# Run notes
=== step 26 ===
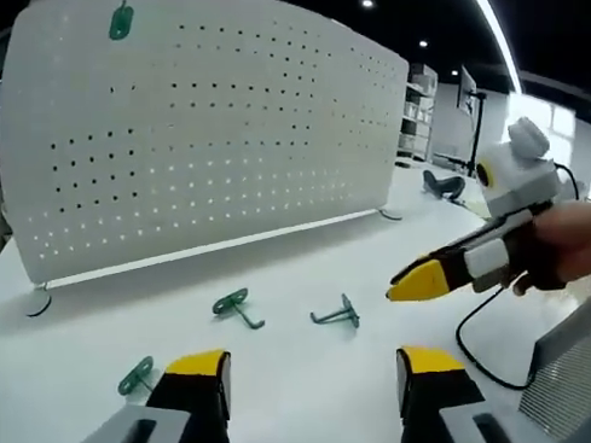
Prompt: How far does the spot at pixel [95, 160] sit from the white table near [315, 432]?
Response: 34.2cm.

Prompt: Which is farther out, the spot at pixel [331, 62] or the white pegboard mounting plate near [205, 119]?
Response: The spot at pixel [331, 62].

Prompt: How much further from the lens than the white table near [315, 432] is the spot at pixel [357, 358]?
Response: 6.8cm.

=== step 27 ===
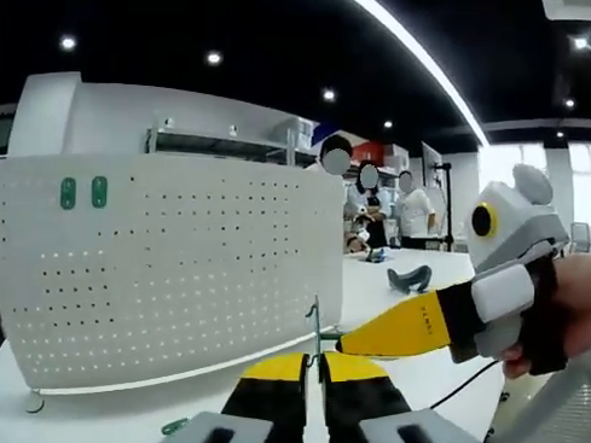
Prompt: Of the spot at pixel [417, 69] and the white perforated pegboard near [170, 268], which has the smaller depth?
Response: The white perforated pegboard near [170, 268].

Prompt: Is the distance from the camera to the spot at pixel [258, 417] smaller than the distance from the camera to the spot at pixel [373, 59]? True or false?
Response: True.

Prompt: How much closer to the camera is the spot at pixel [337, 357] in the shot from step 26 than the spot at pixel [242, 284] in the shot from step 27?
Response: 23.0cm.

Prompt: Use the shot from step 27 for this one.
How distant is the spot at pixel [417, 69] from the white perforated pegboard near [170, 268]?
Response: 371.4cm.

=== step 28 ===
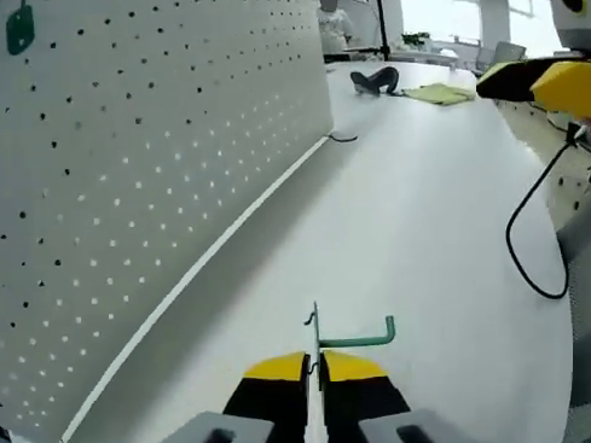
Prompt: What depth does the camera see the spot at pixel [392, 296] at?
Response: 21.2cm.

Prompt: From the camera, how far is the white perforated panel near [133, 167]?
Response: 19.1cm.

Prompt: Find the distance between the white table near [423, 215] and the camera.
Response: 28.2cm.

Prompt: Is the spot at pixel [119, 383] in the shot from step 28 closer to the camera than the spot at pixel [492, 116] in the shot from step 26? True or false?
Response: True.

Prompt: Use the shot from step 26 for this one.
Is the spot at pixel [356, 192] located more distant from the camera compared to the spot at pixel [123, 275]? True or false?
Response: True.

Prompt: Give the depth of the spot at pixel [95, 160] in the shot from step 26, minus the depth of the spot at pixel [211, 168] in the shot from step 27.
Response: -17.4cm.

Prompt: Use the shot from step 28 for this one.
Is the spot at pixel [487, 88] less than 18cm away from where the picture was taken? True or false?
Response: True.

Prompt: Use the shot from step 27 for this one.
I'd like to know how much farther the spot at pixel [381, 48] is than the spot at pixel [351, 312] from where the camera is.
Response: 176.3cm.

